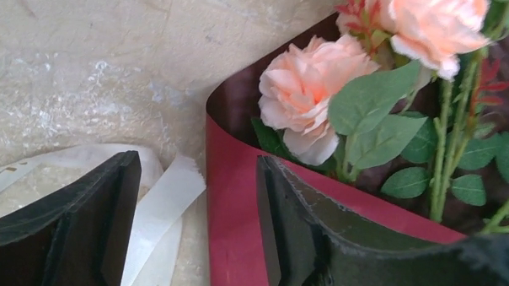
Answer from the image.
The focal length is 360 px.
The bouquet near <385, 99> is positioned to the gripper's right.
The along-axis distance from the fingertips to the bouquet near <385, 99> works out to 1.3 in.
